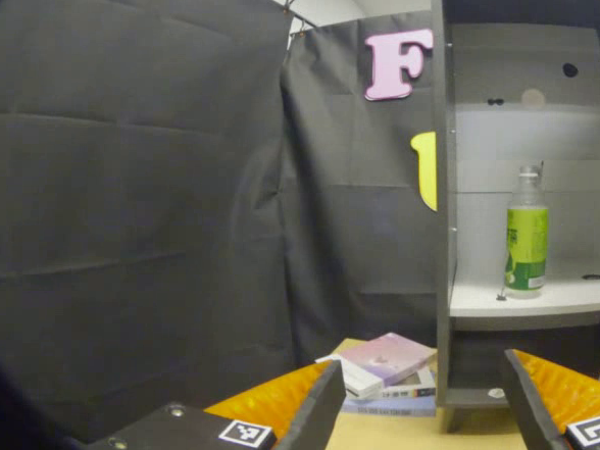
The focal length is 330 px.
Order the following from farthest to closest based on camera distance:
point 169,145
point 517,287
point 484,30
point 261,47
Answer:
point 261,47, point 169,145, point 484,30, point 517,287

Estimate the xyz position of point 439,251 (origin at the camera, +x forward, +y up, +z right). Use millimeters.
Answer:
(451, -48, 203)

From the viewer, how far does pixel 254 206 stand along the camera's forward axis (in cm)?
124.5

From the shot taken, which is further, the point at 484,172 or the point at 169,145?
the point at 169,145

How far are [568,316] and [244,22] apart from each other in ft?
5.298

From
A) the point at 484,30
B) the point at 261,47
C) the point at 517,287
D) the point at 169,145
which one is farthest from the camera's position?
the point at 261,47

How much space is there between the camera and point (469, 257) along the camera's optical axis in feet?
2.285

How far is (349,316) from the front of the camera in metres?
1.254

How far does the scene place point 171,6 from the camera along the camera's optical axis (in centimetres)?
83.1

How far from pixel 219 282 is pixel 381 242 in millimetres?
601

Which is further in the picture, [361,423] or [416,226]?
[416,226]

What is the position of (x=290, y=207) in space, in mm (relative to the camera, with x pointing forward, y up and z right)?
(1301, 76, -40)

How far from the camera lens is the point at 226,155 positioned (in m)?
1.134

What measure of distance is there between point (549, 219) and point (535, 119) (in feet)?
0.900

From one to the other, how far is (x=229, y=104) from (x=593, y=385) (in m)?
1.251

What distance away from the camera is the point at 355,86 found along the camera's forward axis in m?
1.198

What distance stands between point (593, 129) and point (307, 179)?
993 mm

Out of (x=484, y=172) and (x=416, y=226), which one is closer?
(x=484, y=172)

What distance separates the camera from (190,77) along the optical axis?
0.973 metres

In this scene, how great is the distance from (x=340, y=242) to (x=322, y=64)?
0.857 m

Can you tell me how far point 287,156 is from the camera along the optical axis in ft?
4.277

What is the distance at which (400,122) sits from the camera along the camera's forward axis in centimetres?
111.0

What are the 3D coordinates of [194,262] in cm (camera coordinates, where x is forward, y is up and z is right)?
(105.1, -14.6, -36.0)
